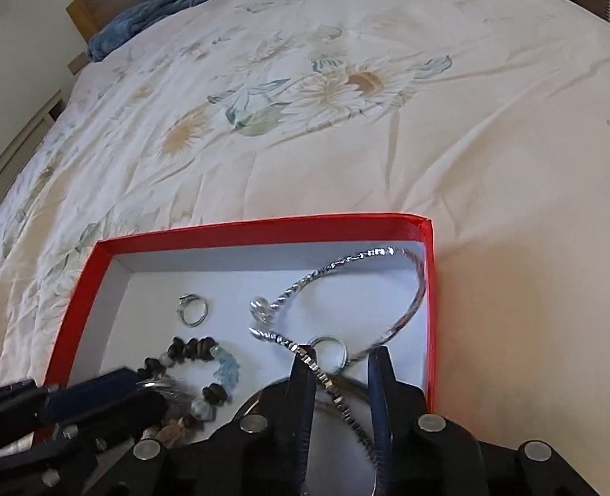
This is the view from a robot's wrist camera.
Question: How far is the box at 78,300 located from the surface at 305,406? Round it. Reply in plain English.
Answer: That's roughly 18 cm.

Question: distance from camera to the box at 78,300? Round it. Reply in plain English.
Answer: I'd estimate 19 cm.

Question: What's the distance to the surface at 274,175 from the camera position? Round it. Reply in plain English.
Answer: I'd say 23 cm.

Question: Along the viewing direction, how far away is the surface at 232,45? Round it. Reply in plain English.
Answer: I'd say 55 cm.

